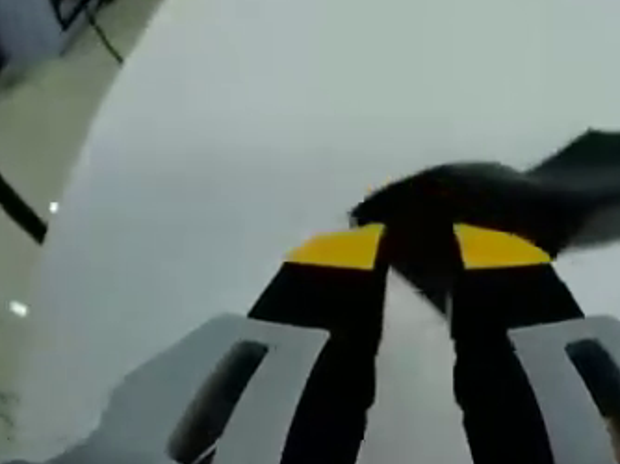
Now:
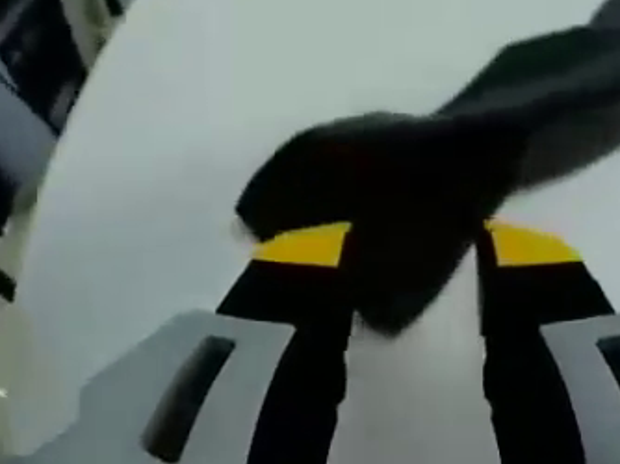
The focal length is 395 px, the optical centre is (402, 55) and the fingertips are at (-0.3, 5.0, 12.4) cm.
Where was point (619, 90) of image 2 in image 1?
out of view
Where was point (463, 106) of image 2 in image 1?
[541, 171]
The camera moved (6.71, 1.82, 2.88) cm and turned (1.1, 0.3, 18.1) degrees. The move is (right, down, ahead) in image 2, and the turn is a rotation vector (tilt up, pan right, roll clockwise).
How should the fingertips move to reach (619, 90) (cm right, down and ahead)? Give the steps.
In image 1: out of view, so can't triangulate
Estimated depth ≈ 16.6 cm
Right of the camera ≈ 10.2 cm
Down from the camera ≈ 1.6 cm
From the fingertips = (right, down, depth) - fingertips = (10.2, 1.6, 16.6) - (-0.3, 5.0, 12.4) = (10.5, -3.4, 4.2) cm
Would closing now pinch that exact spot? no
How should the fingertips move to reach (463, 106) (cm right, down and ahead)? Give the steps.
In image 1: (541, 171)
Lens distortion: too large to triangulate
Estimated depth ≈ 17.2 cm
Right of the camera = (x - centre x) × depth / focal length = (463 - 402) × 17.2 / 395 = 2.7 cm
Down from the camera = (y - centre y) × depth / focal length = (106 - 55) × 17.2 / 395 = 2.2 cm
From the fingertips = (right, down, depth) - fingertips = (2.7, 2.2, 17.2) - (-0.3, 5.0, 12.4) = (3.0, -2.8, 4.8) cm
Would closing now pinch that exact spot? no
